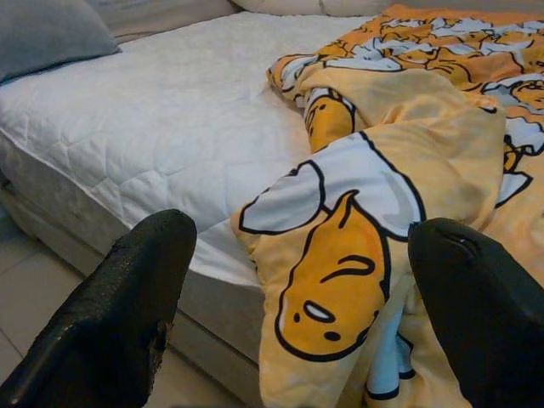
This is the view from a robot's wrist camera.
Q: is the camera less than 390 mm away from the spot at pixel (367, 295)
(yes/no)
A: yes
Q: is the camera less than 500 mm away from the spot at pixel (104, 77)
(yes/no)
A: no
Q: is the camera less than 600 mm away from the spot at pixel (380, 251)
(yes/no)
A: yes
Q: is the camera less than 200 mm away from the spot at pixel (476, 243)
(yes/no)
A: yes
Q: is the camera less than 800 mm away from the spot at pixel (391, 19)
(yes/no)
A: no
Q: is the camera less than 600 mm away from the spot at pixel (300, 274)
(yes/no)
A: yes
